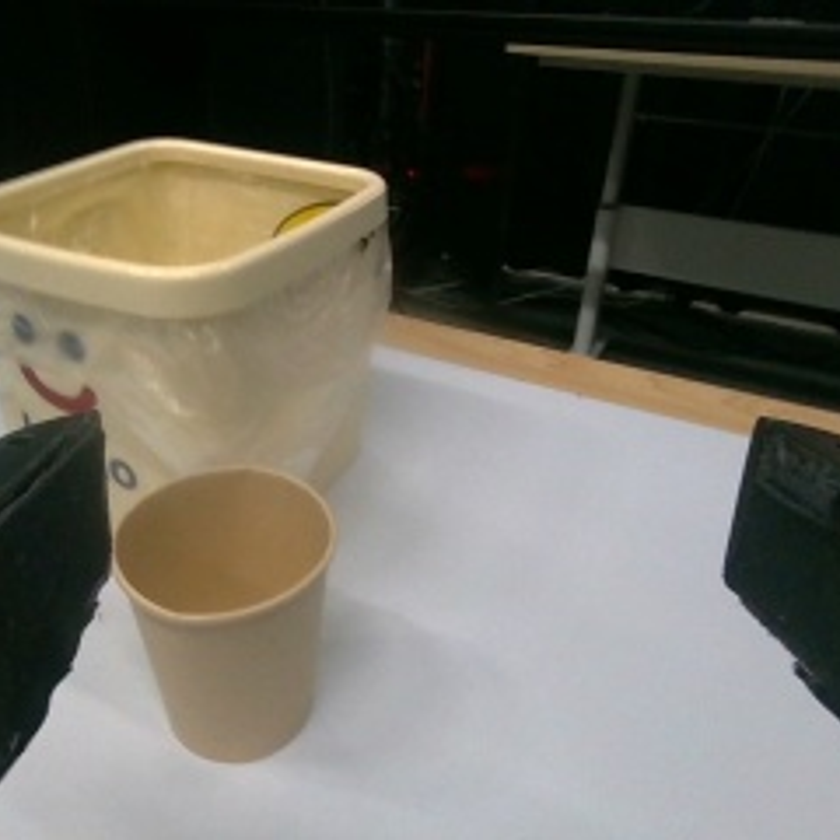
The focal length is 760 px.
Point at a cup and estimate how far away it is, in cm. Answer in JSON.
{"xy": [225, 537], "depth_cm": 28.7}
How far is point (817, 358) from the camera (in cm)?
186.8
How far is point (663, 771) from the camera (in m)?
0.264
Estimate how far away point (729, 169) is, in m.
1.753
